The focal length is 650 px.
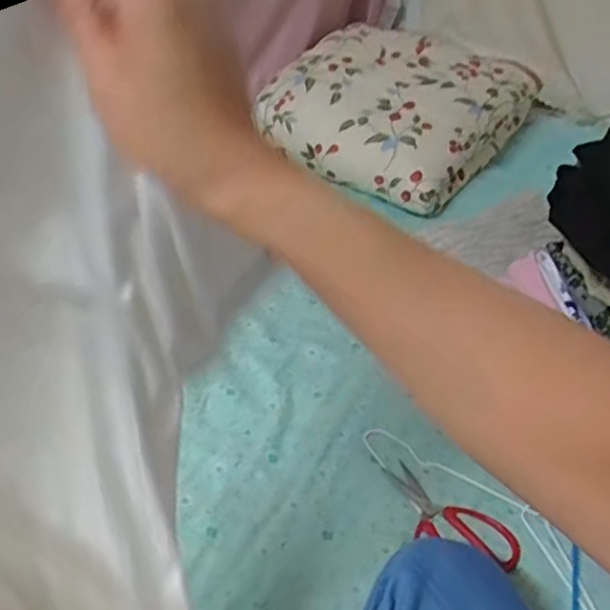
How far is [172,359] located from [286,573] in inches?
14.59

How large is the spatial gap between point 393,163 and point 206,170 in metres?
1.01

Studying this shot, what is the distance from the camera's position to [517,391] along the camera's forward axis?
26.8 cm

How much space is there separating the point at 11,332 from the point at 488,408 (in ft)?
0.81

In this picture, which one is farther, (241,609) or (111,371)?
(241,609)

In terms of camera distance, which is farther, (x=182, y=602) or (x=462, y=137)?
(x=462, y=137)

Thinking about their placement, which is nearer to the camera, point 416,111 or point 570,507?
point 570,507

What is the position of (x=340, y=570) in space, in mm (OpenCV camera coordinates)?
(36, 267, 658)

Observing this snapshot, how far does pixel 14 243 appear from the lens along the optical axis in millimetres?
324

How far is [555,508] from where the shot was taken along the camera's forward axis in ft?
0.91

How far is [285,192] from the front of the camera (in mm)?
269

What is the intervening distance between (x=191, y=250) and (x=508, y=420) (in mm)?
190

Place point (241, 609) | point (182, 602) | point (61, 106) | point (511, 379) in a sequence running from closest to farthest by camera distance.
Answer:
point (511, 379), point (61, 106), point (182, 602), point (241, 609)

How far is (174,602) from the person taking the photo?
422mm

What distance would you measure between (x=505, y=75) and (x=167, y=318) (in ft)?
4.19

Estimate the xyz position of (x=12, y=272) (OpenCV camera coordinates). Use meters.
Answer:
(-0.148, -0.017, 0.332)

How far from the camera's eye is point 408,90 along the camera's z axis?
134.0 centimetres

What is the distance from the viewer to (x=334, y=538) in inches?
27.04

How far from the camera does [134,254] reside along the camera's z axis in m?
0.34

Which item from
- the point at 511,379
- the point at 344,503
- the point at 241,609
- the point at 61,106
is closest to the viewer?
the point at 511,379

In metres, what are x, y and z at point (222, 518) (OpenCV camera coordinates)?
(-0.088, 0.229, 0.699)

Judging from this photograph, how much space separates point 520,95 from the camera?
1419 mm

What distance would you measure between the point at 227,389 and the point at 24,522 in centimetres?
46.0
